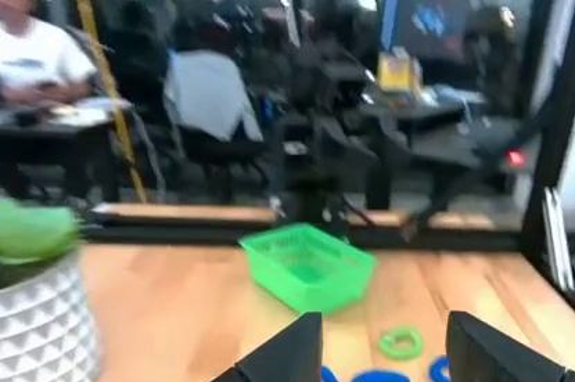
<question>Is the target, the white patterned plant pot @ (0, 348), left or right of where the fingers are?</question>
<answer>Left, that's it.</answer>
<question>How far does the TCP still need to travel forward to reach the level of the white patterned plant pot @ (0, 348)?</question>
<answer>I'd say 7.7 inches.</answer>
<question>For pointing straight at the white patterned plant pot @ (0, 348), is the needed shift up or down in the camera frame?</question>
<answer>Down in the wrist-cam view.</answer>
